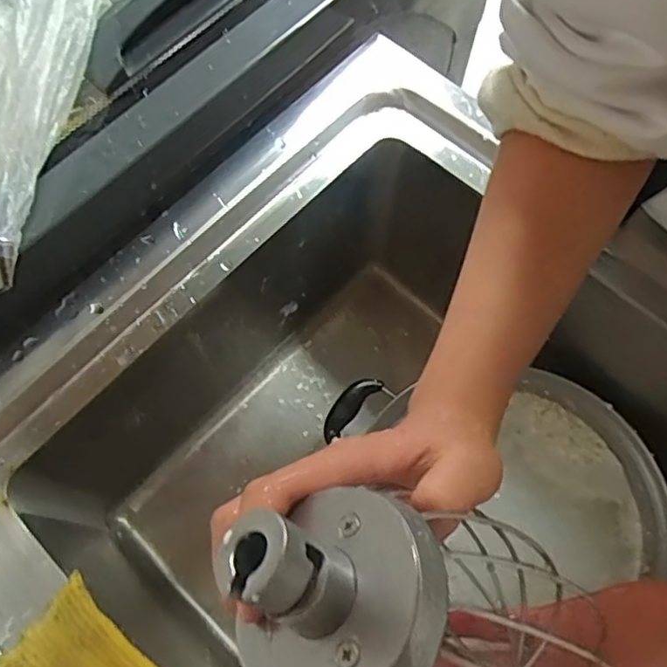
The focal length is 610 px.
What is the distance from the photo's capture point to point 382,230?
576 millimetres

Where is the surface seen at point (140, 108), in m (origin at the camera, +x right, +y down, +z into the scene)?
(-0.144, -0.166, 0.443)

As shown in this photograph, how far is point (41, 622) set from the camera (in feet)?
1.15

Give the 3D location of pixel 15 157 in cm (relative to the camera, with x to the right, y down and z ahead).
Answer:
(-21.2, -11.7, 39.1)

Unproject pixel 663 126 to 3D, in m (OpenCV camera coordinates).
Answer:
(0.140, -0.088, 0.272)

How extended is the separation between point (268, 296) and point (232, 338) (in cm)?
5.1

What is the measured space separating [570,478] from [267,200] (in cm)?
37.4

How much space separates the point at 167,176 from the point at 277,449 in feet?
0.97

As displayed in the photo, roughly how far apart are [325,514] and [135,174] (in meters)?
0.33

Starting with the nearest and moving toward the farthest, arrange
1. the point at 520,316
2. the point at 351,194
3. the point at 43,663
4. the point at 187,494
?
the point at 520,316, the point at 43,663, the point at 351,194, the point at 187,494

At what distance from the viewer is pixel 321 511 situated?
0.653 ft

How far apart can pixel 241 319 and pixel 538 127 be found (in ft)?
1.03

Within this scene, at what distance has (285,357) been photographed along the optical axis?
65.5cm

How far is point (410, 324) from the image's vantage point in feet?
2.20

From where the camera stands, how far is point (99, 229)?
17.68 inches

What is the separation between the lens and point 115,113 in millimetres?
446

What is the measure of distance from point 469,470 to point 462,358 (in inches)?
3.03

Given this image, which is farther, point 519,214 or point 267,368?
point 267,368

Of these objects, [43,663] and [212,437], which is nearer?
[43,663]

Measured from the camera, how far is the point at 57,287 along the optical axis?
45.0 centimetres

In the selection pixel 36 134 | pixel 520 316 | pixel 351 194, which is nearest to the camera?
pixel 520 316

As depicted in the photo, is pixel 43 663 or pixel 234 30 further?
pixel 234 30

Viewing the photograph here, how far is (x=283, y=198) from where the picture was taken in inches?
18.95
